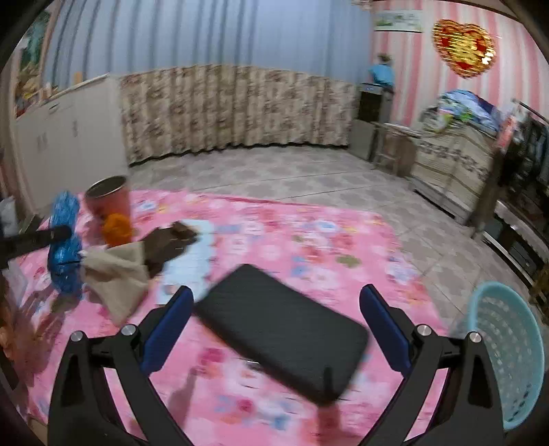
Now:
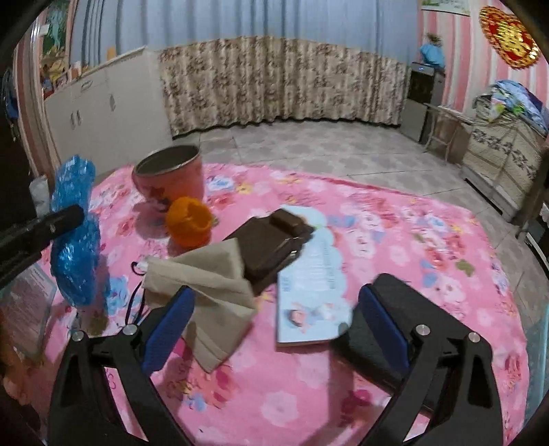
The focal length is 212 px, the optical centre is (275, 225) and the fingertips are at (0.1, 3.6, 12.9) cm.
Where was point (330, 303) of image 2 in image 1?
[196, 282]
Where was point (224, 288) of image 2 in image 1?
[130, 268]
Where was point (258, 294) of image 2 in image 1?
[153, 276]
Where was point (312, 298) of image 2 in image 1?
[184, 278]
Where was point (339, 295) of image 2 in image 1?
[200, 276]
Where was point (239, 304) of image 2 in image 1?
[138, 279]
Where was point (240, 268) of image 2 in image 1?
[142, 258]
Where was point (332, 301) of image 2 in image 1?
[196, 281]
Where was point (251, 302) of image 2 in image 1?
[146, 279]
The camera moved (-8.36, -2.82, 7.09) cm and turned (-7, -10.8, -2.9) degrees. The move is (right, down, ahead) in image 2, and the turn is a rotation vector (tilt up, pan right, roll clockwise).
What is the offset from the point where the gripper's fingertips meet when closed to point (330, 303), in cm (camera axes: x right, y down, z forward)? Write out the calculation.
Same point in image 1: (196, 282)
Lens distortion: too large to triangulate
Estimated depth ≈ 14.1 cm
Right of the camera ≈ 4.0 cm
Down from the camera ≈ 5.6 cm
Offset = (right, down, depth) − fingertips = (4.0, 5.6, 14.1) − (0.1, 3.6, 12.9) = (3.9, 2.0, 1.2) cm
Between the fingers? no
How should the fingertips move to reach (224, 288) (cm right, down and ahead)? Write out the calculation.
Same point in image 1: (130, 268)
Lens distortion: too large to triangulate
Estimated depth ≈ 13.2 cm
Right of the camera ≈ -3.4 cm
Down from the camera ≈ 4.1 cm
Offset = (right, down, depth) − fingertips = (-3.4, 4.1, 13.2) − (0.1, 3.6, 12.9) = (-3.5, 0.5, 0.3) cm
Between the fingers? maybe
